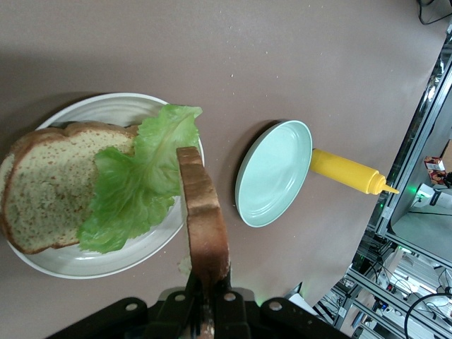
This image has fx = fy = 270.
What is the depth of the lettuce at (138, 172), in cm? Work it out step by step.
True size ≈ 15.2 cm
Edges: (108, 251), (164, 105)
Apparent size = √((164 - 108)² + (251 - 105)²) = 156 px
Distance = focal length × true size / apparent size = 270 × 15.2 / 156 = 26.3 cm
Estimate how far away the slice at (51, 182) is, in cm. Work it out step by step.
True size ≈ 11.0 cm
Edges: (13, 245), (88, 123)
Apparent size = √((88 - 13)² + (245 - 123)²) = 143 px
Distance = focal length × true size / apparent size = 270 × 11.0 / 143 = 20.8 cm
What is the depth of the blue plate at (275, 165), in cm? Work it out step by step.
True size ≈ 19.9 cm
Edges: (247, 223), (298, 121)
Apparent size = √((298 - 247)² + (223 - 121)²) = 114 px
Distance = focal length × true size / apparent size = 270 × 19.9 / 114 = 47.1 cm
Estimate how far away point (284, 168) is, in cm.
53.3
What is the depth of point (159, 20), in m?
0.26
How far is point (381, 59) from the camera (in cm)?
68.8
